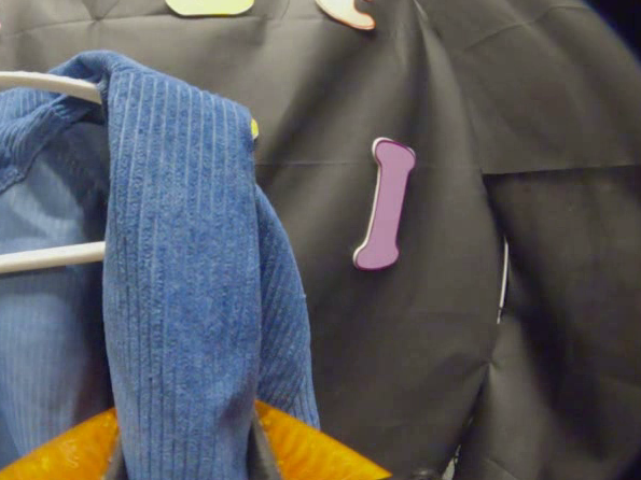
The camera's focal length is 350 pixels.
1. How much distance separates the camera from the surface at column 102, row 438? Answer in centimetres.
The camera sees the surface at column 102, row 438 at a depth of 7.8 cm.
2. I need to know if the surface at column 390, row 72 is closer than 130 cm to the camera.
yes
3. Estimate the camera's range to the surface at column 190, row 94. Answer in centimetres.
Along the camera's viewing axis, the surface at column 190, row 94 is 8.5 cm out.
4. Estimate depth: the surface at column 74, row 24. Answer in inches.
The estimated depth of the surface at column 74, row 24 from the camera is 16.4 in.
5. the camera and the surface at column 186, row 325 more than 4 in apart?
no
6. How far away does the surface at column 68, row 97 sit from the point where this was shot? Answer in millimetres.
The range from the camera to the surface at column 68, row 97 is 94 mm.
